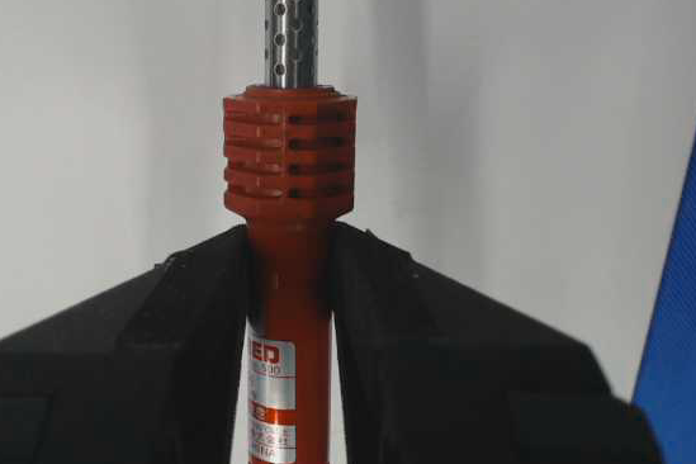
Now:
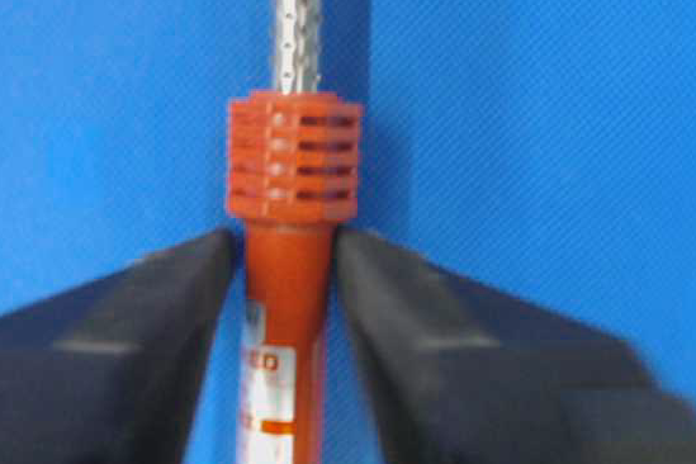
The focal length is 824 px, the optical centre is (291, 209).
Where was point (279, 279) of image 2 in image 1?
moved
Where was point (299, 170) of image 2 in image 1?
moved
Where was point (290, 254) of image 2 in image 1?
moved
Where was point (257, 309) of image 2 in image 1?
moved
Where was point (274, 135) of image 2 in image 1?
moved
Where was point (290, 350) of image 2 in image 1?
moved
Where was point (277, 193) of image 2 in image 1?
moved
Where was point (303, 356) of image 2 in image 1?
moved
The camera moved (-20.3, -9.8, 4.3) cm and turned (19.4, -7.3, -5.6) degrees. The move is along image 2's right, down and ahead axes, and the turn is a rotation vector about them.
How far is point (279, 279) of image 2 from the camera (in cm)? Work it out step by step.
Match in image 1: it moved, so can't triangulate
Depth by eye ≈ 14.9 cm
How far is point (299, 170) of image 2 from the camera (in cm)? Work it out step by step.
Match in image 1: it moved, so can't triangulate
Depth by eye ≈ 14.4 cm
